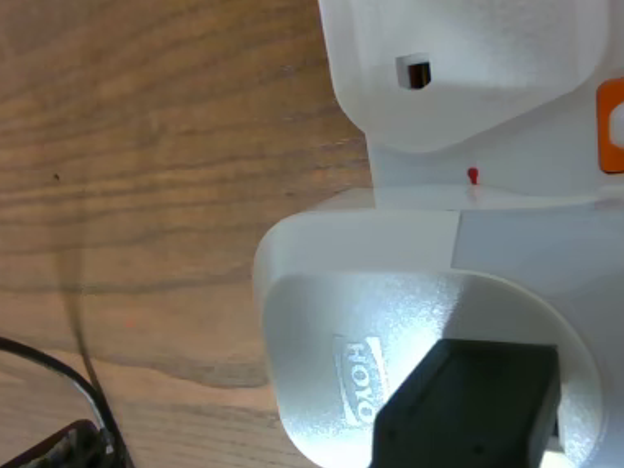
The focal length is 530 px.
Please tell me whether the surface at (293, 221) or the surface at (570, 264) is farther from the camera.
surface at (293, 221)
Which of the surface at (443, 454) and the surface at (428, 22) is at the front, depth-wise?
surface at (443, 454)
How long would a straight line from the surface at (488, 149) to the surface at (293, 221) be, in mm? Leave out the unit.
37
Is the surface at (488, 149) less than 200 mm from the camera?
Yes.
